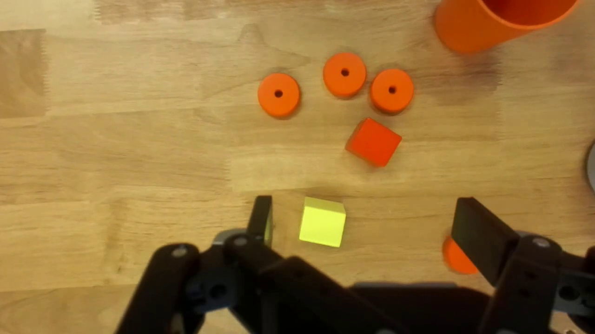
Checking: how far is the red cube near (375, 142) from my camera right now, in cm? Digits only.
27
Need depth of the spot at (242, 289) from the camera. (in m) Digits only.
0.12
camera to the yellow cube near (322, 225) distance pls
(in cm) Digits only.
27
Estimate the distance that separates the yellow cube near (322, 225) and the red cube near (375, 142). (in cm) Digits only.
8
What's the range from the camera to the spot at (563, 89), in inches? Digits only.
12
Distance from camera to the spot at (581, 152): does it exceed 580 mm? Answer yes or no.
No.
